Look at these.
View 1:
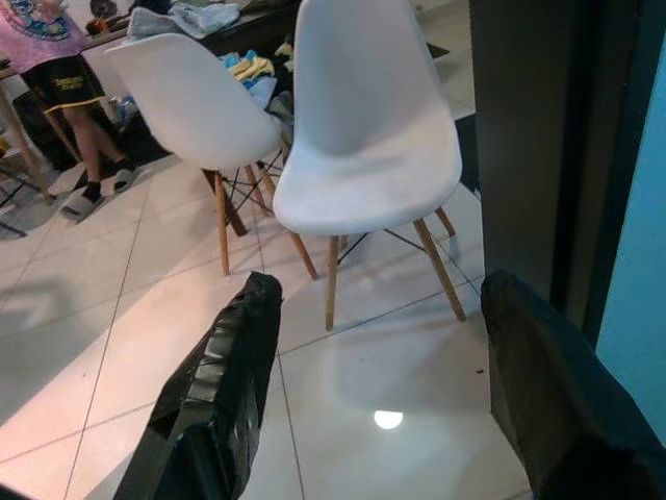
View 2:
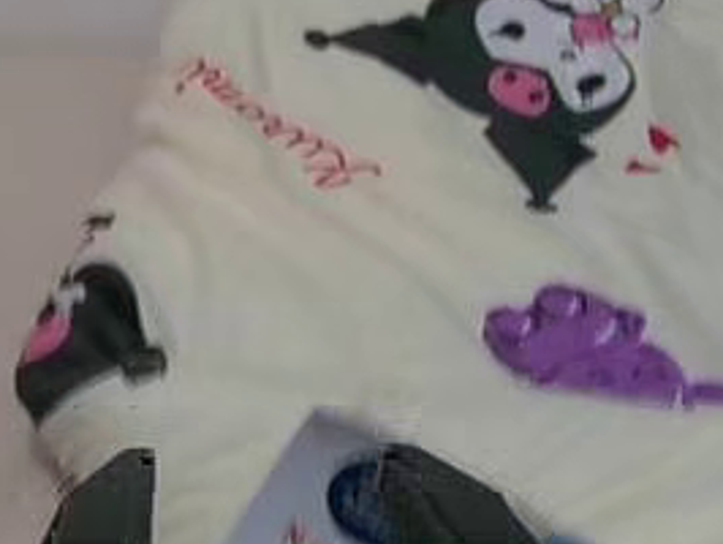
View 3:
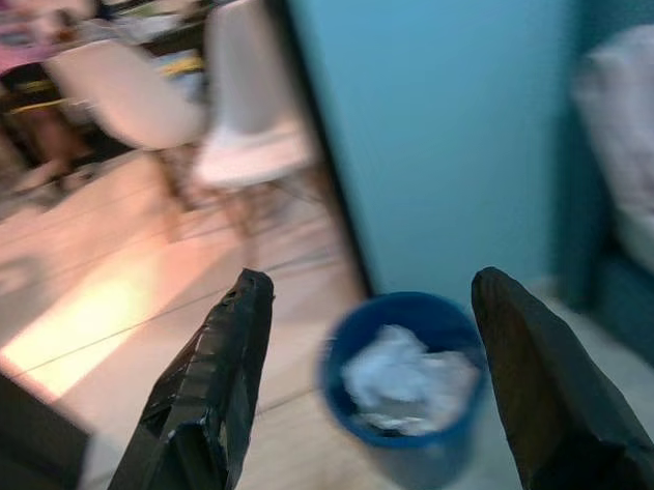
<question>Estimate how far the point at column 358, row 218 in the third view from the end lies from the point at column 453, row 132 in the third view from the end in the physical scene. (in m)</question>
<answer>roughly 0.315 m</answer>
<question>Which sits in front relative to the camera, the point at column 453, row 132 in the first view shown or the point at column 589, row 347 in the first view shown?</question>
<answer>the point at column 589, row 347 in the first view shown</answer>
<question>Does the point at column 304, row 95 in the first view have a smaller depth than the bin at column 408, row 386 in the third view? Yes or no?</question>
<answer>no</answer>
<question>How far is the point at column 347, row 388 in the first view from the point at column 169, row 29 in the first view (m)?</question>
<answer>roughly 1.148 m</answer>
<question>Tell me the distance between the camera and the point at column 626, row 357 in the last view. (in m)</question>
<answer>roughly 0.873 m</answer>
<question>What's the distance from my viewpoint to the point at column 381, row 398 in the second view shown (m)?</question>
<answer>roughly 0.457 m</answer>
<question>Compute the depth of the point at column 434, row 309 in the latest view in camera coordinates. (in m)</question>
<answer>roughly 0.787 m</answer>
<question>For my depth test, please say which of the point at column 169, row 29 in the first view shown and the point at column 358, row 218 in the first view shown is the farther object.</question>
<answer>the point at column 169, row 29 in the first view shown</answer>
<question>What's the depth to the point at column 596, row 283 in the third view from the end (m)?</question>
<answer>roughly 0.391 m</answer>
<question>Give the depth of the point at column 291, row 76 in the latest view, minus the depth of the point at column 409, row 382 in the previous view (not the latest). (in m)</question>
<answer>0.107 m</answer>
